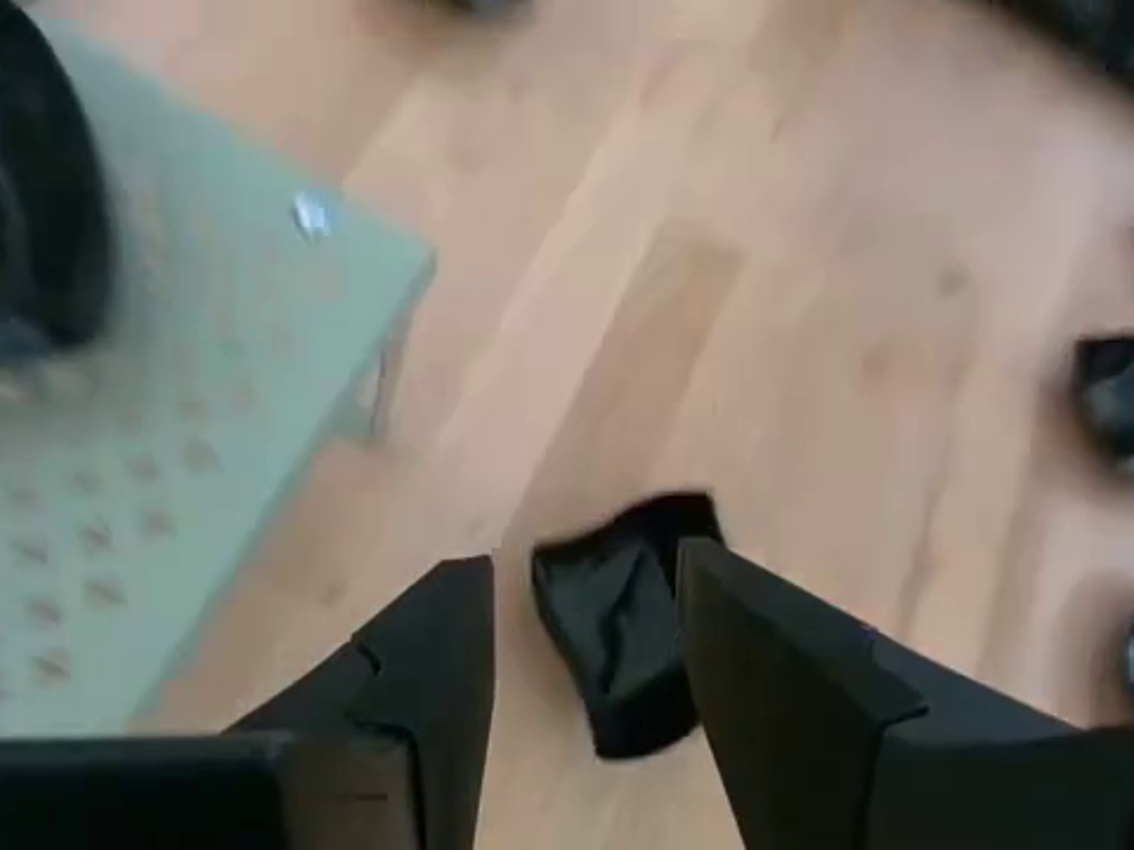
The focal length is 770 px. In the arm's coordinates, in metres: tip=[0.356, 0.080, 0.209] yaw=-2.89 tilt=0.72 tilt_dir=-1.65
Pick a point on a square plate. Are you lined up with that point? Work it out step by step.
Square plate: pixel (627, 622)
Spot straight below the gripper: (390, 647)
Offset right in the picture ≈ 0.093 m
Offset up in the picture ≈ 0.010 m
Picture right, in the arm's axes = (cos(yaw), sin(yaw)) = (cos(-2.89), sin(-2.89)) = (-0.969, -0.249)
Picture up, in the arm's axes = (-sin(yaw), cos(yaw)) = (0.249, -0.969)
Move = offset right × picture right + offset up × picture up = 0.093 × (-0.969, -0.249) + 0.010 × (0.249, -0.969) = (-0.088, -0.033) m
New position = tip + move = (0.356, 0.080) + (-0.088, -0.033) = (0.268, 0.047) m
Length of the move = √((-0.088)² + (-0.033)²) = 0.094 m
Lined up (within 0.02 m)? 0.094 ≥ 0.02, so no
